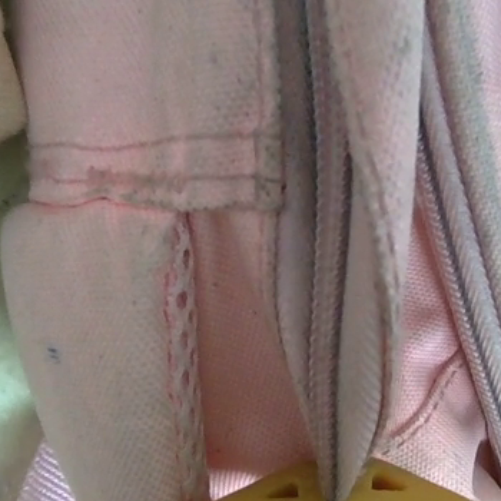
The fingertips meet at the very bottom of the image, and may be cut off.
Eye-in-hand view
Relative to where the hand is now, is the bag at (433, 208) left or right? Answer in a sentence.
I'm going with right.
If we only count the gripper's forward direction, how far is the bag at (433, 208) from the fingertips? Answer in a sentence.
The bag at (433, 208) is 0.032 meters ahead.
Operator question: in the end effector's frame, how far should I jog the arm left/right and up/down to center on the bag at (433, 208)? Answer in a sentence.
Shift 0.019 meters right and 0.038 meters up.
